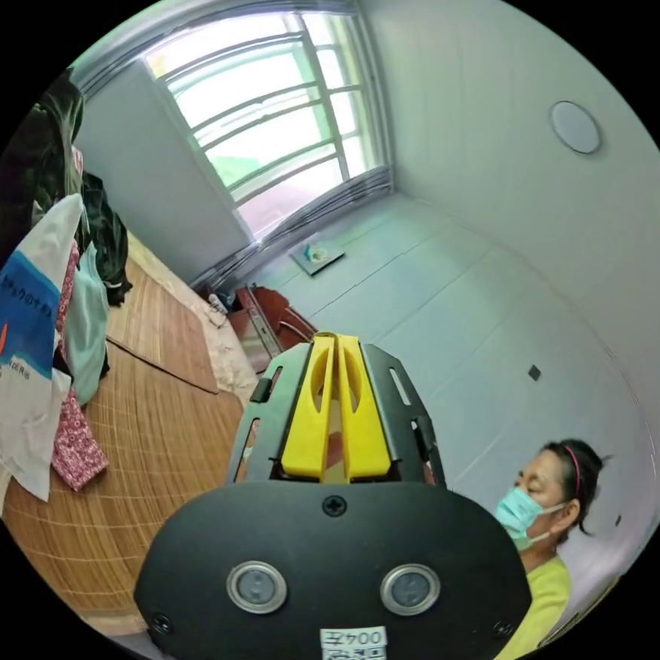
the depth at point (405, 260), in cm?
271.1 cm.
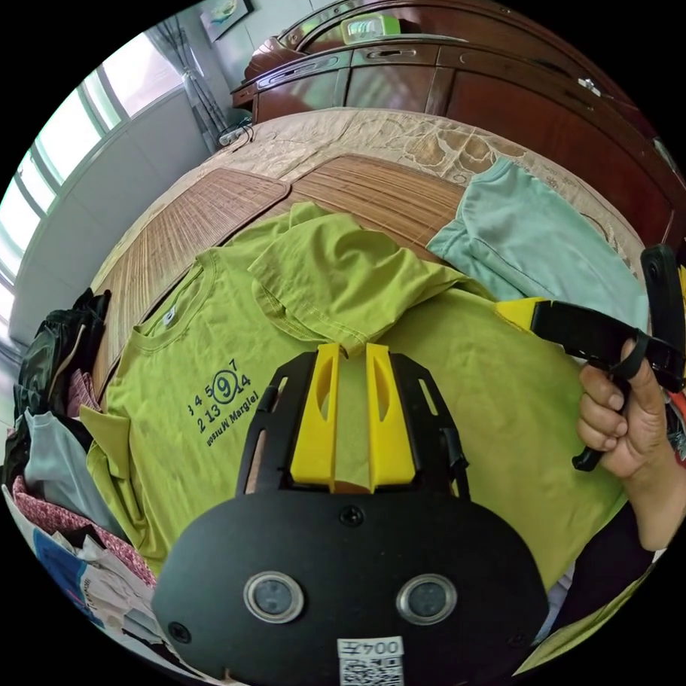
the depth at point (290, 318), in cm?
31.8 cm.
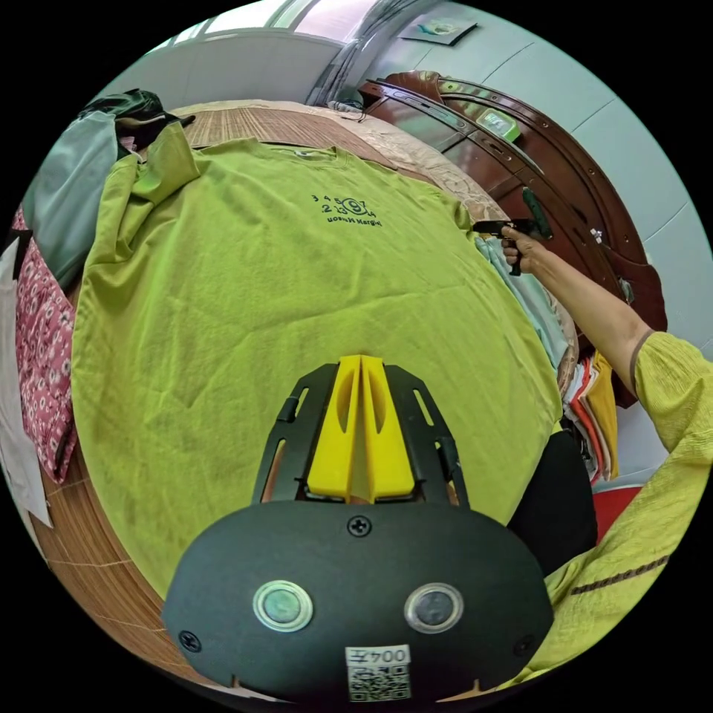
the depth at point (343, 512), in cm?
4.9 cm.
